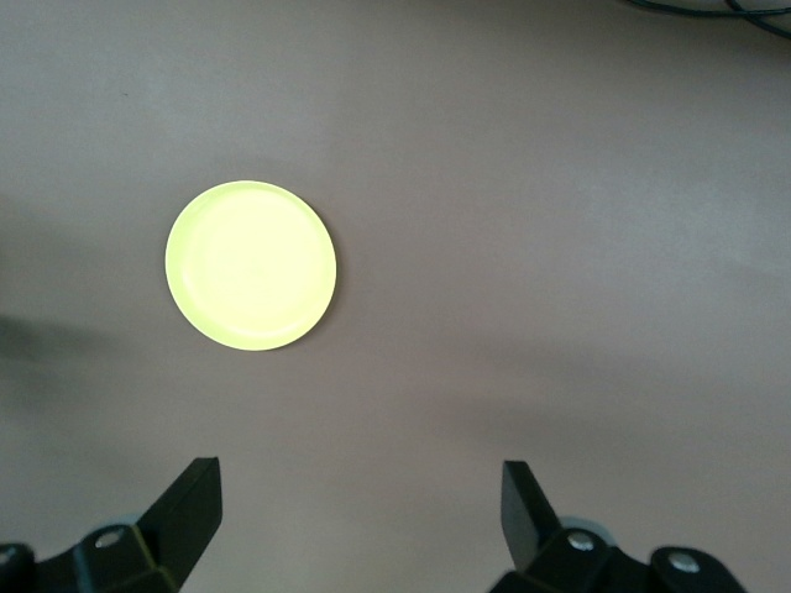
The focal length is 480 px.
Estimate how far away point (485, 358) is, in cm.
54.4
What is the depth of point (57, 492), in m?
0.567
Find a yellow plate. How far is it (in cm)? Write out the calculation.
Location: (249, 253)
Edges: (166, 265), (335, 265)
Span in the image = 335 - 166 = 169 px
Physical span: about 18.3 cm
Distance from the camera = focal length * physical span / span in the image = 480 * 18.3 / 169 = 52.0 cm
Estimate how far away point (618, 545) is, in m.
0.577
